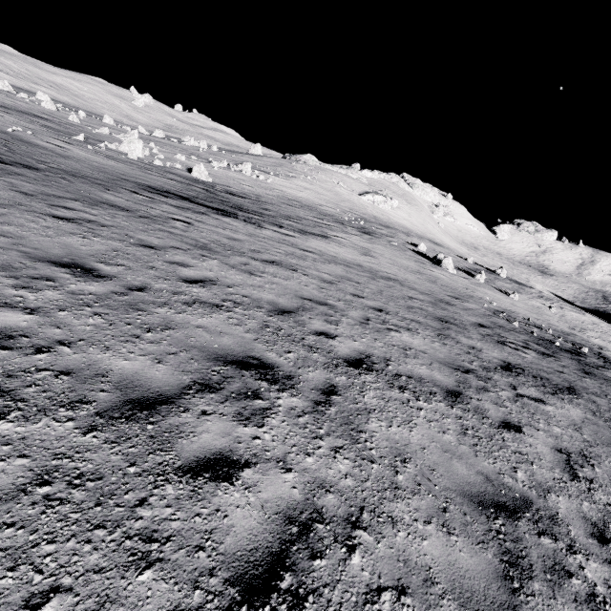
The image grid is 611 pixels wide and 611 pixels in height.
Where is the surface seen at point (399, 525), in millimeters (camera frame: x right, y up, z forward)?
(1007, -2356, 3271)

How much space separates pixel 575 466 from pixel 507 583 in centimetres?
377

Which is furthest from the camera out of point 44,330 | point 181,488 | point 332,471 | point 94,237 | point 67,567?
point 94,237

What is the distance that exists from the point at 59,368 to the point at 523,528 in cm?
600

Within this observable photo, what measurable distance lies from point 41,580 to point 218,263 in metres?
7.43

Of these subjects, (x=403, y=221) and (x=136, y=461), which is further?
(x=403, y=221)

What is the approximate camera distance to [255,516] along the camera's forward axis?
2850 mm

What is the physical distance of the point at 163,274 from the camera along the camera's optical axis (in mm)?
6891

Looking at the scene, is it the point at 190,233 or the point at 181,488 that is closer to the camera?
the point at 181,488

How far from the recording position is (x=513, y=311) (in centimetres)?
2116

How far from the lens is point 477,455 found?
485 centimetres

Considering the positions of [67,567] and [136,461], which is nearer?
[67,567]

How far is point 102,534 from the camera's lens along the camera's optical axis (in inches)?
92.1

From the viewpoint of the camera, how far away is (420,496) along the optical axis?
3719 millimetres

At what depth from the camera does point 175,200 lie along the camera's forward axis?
48.6 feet

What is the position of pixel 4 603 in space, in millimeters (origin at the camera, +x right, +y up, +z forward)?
(-1849, -1831, 1875)

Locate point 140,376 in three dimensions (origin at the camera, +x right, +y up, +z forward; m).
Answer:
(-2.11, -0.91, 3.91)

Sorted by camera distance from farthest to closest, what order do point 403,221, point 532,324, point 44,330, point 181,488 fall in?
point 403,221 > point 532,324 > point 44,330 > point 181,488

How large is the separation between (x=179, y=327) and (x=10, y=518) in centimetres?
318

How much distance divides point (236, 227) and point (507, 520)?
13.3 m

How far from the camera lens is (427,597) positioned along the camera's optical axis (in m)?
2.73

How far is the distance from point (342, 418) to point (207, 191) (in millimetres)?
21191

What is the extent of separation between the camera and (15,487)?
2.42 meters
